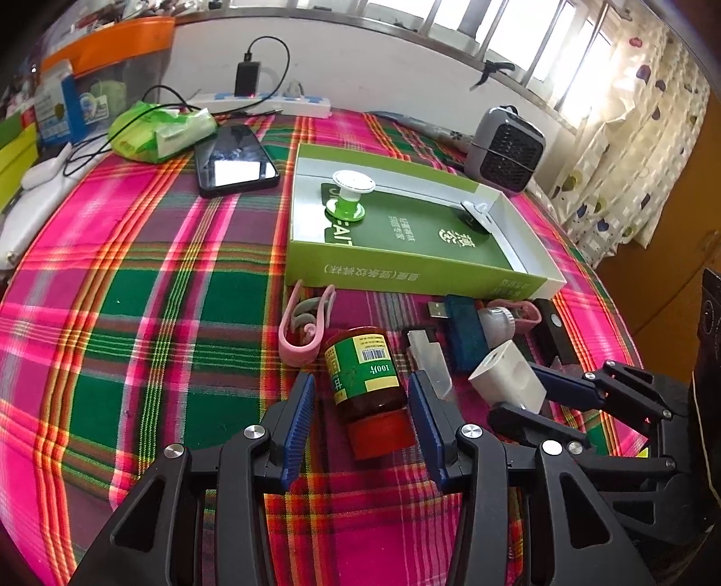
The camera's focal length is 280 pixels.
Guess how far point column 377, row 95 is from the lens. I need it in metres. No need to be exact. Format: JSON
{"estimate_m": 0.46}
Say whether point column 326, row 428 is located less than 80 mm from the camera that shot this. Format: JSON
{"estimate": false}
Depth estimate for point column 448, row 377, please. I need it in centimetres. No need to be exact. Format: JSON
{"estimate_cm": 14}
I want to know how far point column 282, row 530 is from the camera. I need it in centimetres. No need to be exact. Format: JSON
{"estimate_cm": 9}
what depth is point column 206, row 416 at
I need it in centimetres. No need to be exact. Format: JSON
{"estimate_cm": 11}
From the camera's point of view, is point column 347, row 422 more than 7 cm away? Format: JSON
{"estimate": true}
